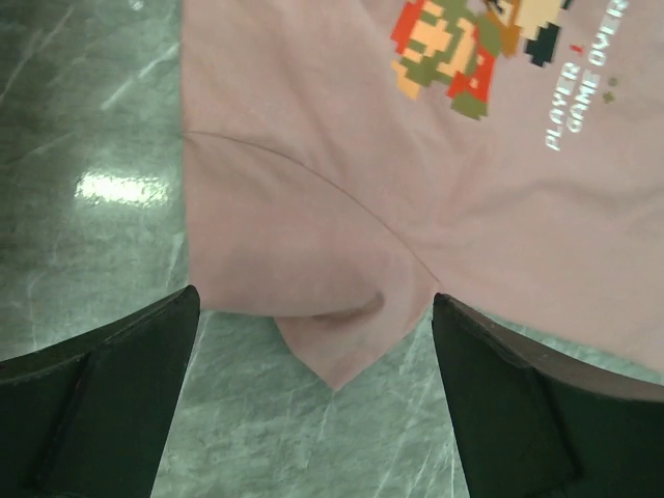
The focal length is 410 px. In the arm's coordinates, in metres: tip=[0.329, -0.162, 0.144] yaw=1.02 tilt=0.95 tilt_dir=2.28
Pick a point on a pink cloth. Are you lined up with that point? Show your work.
Pink cloth: pixel (388, 153)
Where the gripper would land if lowered straight down: (245, 278)
Gap right in the picture: about 0.105 m
Gap up in the picture: about 0.093 m
Picture right, in the arm's axes = (cos(yaw), sin(yaw)) = (cos(1.02), sin(1.02)) = (0.523, 0.852)
Picture up, in the arm's axes = (-sin(yaw), cos(yaw)) = (-0.852, 0.523)
Move = gap right * picture right + gap up * picture up = 0.105 * (0.523, 0.852) + 0.093 * (-0.852, 0.523) = (-0.024, 0.138) m
Target = tip + move = (0.329, -0.162) + (-0.024, 0.138) = (0.305, -0.024) m
Length of the move = sqrt((-0.024)^2 + 0.138^2) = 0.140 m
Lined up (within 0.02 m)? 0.140 >= 0.02, so no
